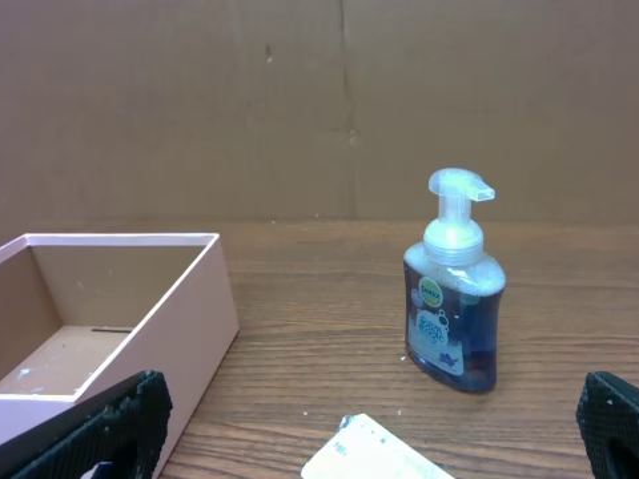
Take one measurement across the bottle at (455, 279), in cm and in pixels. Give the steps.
Actual span: about 16.8 cm
Edges: (455, 169), (455, 387)
Apparent span = 387 - 169 = 218 px
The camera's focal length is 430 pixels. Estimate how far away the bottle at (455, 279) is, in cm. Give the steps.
Depth = focal length * actual span / apparent span = 430 * 16.8 / 218 = 33.1 cm
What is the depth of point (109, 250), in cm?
38.9
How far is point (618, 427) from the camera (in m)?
0.079
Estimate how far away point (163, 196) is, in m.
0.662
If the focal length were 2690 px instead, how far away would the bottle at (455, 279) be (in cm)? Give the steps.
Depth = focal length * actual span / apparent span = 2690 * 16.8 / 218 = 207.3 cm
